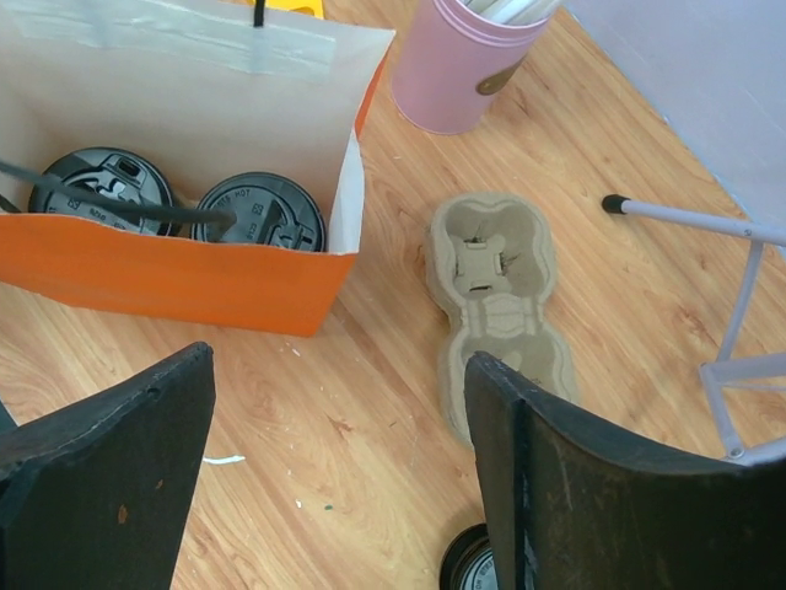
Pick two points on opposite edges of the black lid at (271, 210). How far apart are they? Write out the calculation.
Actual size ~ 8.0 cm
Opposite edges: (199, 203), (320, 215)
Size in the image = sqrt((320 - 199)**2 + (215 - 203)**2) = 122 px
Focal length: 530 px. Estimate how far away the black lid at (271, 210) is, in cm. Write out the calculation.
Distance = focal length * actual size / size in the image = 530 * 8.0 / 122 = 34.8 cm
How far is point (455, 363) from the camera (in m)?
0.41
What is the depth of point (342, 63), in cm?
26.1
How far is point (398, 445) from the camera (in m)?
0.46
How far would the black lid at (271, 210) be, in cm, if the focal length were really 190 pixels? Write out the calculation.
Distance = focal length * actual size / size in the image = 190 * 8.0 / 122 = 12.5 cm
